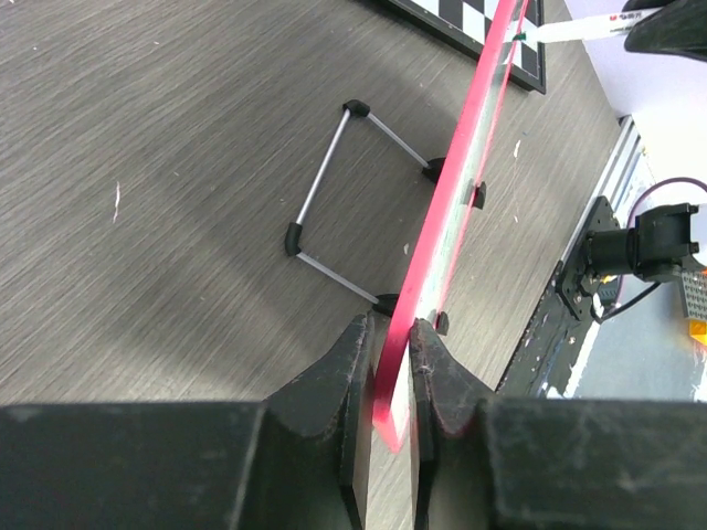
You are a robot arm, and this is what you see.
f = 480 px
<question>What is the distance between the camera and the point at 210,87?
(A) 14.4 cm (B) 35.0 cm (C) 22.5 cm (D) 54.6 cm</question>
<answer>(B)</answer>
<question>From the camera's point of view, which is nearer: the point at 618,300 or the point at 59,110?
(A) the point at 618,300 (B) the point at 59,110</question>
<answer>(B)</answer>
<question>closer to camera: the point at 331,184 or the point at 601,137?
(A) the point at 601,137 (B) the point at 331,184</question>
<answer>(B)</answer>
